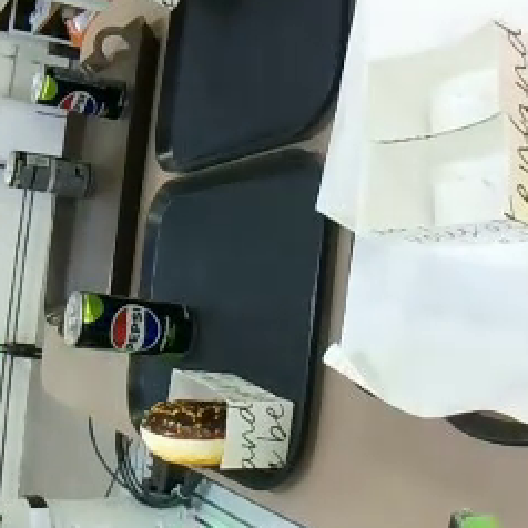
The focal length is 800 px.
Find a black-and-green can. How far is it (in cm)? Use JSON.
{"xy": [105, 322], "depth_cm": 72.1}
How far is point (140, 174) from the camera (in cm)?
90.6
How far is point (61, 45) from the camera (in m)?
4.363
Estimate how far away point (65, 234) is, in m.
1.133
